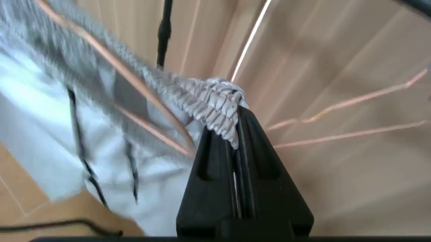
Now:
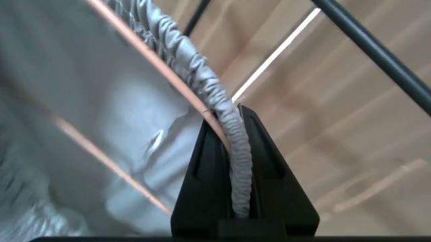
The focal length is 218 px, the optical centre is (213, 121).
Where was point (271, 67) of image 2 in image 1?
[268, 16]
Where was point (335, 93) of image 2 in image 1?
[343, 23]
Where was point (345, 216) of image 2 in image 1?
[386, 155]
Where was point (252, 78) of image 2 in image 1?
[252, 33]
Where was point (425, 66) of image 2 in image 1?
out of view
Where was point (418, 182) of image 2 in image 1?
out of view
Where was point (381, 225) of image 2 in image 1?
[430, 157]
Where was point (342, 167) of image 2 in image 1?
[370, 103]
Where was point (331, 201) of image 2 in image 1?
[367, 142]
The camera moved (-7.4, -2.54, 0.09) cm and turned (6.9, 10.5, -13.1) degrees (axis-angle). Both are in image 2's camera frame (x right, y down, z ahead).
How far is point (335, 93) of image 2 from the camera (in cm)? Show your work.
In image 1: (343, 23)
Lens distortion: small
Without the rotation = (343, 23) rotated by (-6.9, -10.5, 13.1) degrees = (304, 83)
Shift in x = 304 - 335 = -31 px
Pixels from centre = 304 - 213 = 91 px
Depth = (focal length * move right - pixels from centre * move ahead) / shift = (218 * (-7.4) - 91 * 0.09) / (-31) = (-1613.2 - 8.19) / (-31) = -1621.39 / (-31) = 52.3 cm
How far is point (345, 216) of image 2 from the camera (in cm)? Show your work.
In image 1: (386, 155)
Lens distortion: small
Without the rotation = (386, 155) rotated by (-6.9, -10.5, 13.1) degrees = (320, 208)
Shift in x = 320 - 345 = -25 px
Pixels from centre = 320 - 213 = 107 px
Depth = (focal length * move right - pixels from centre * move ahead) / shift = (218 * (-7.4) - 107 * 0.09) / (-25) = (-1613.2 - 9.63) / (-25) = -1622.83 / (-25) = 64.9 cm
